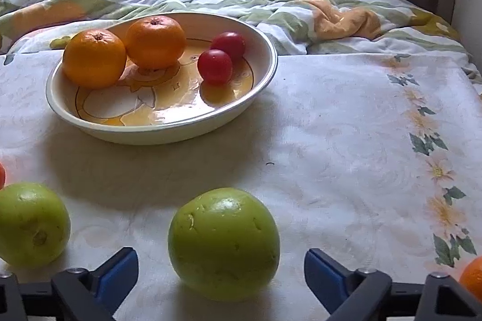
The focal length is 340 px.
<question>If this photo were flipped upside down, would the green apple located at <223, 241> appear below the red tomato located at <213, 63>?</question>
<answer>no</answer>
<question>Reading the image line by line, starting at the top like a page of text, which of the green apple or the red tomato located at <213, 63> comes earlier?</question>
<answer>the red tomato</answer>
